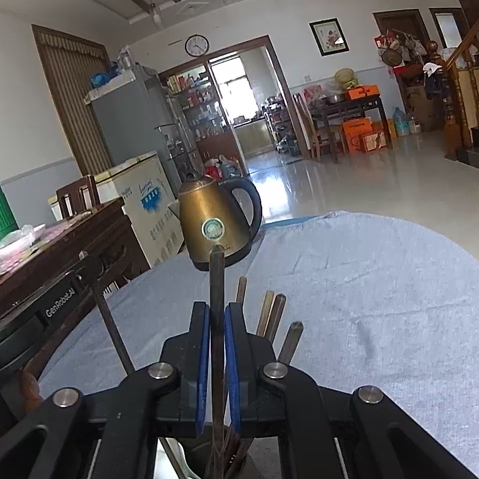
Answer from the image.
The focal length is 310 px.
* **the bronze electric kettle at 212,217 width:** 21.3 cm
